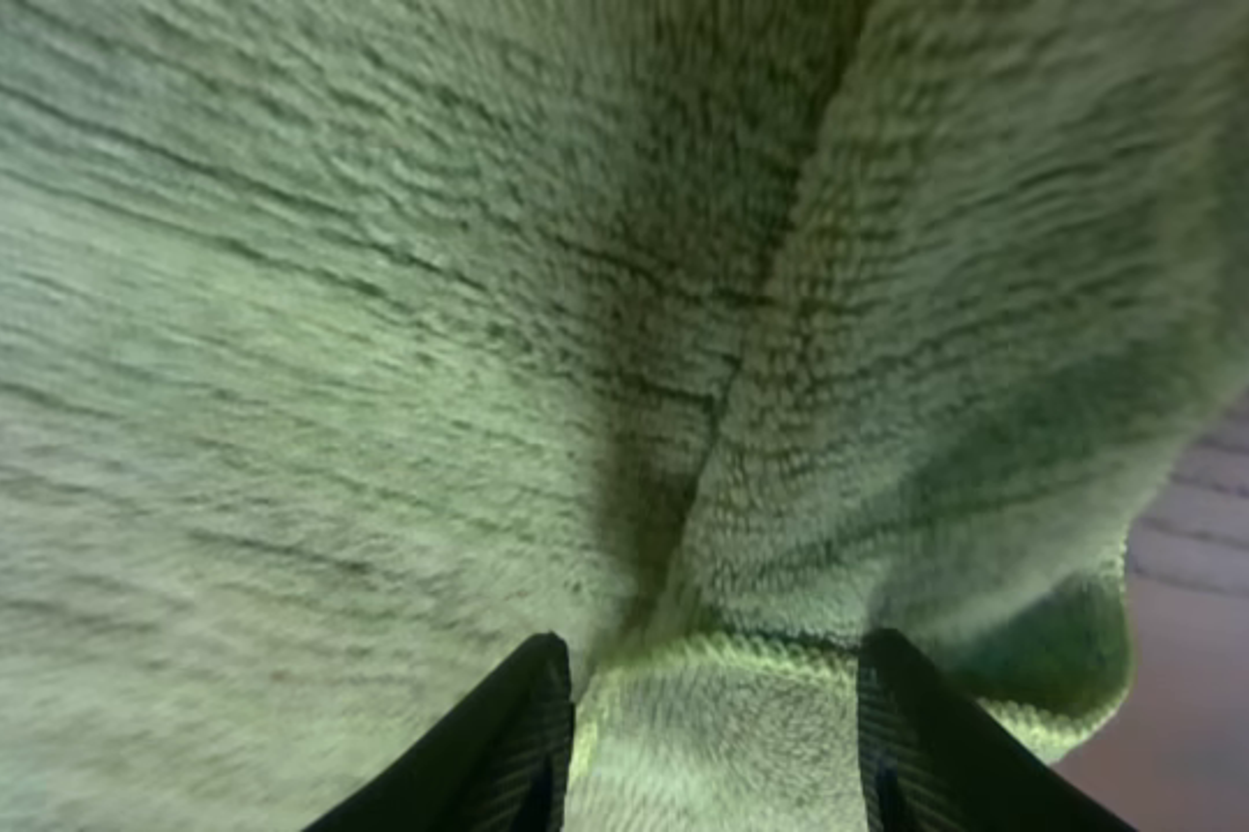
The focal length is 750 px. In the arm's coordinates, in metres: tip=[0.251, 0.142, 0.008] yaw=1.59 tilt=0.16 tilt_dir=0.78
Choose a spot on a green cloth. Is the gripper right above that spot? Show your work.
Green cloth: at (678, 331)
Where the gripper would land: (695, 614)
Offset right in the picture ≈ -0.001 m
Offset up in the picture ≈ 0.041 m
Picture right, in the arm's axes = (cos(yaw), sin(yaw)) = (cos(1.59), sin(1.59)) = (-0.019, 1.000)
Picture up, in the arm's axes = (-sin(yaw), cos(yaw)) = (-1.000, -0.019)
Move = offset right · picture right + offset up · picture up = -0.001 · (-0.019, 1.000) + 0.041 · (-1.000, -0.019) = (-0.041, -0.002) m
Goal = tip + move = (0.251, 0.142) + (-0.041, -0.002) = (0.210, 0.140) m
Length of the move = √((-0.041)² + (-0.002)²) = 0.041 m
Lined up (within 0.02 m)? 0.041 ≥ 0.02, so no
